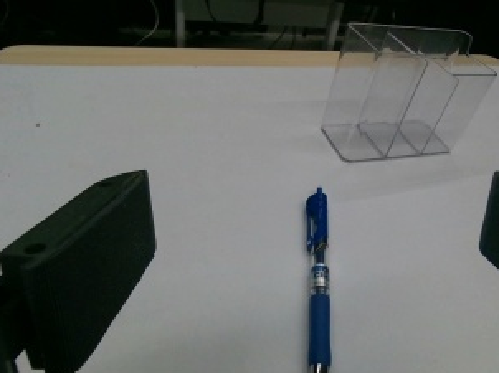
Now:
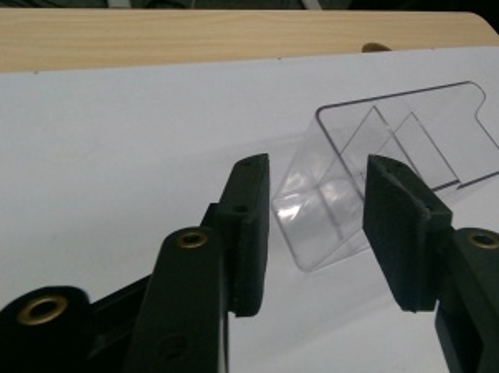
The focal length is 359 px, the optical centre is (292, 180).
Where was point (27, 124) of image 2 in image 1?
[195, 87]
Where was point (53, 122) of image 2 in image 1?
[210, 87]
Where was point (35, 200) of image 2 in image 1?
[207, 118]
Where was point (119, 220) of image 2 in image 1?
[260, 130]
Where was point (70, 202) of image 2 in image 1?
[228, 120]
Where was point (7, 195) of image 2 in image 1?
[191, 114]
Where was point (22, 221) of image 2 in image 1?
[202, 126]
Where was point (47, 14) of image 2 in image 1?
[191, 50]
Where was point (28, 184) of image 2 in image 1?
[202, 111]
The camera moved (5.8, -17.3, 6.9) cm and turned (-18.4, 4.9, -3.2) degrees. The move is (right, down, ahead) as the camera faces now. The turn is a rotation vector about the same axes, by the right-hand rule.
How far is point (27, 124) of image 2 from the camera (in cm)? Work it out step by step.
Same point in image 1: (195, 87)
Lens distortion: small
With the camera's turn undone = (195, 87) rotated by (18.4, -4.9, 3.2) degrees = (152, -66)
Disparity in y = -66 - 124 = -190 px
Pixels from centre = -66 - 180 = -246 px
Depth = (focal length * move down - pixels from centre * move ahead) / disparity = (359 * (-17.3) - (-246) * 6.9) / (-190) = (-6210.7 - (-1697.4)) / (-190) = -4513.3 / (-190) = 23.8 cm
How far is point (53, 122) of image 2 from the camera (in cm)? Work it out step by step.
Same point in image 1: (210, 87)
Lens distortion: small
With the camera's turn undone = (210, 87) rotated by (18.4, -4.9, 3.2) degrees = (171, -64)
Disparity in y = -64 - 122 = -186 px
Pixels from centre = -64 - 180 = -244 px
Depth = (focal length * move down - pixels from centre * move ahead) / disparity = (359 * (-17.3) - (-244) * 6.9) / (-186) = (-6210.7 - (-1683.6)) / (-186) = -4527.1 / (-186) = 24.3 cm
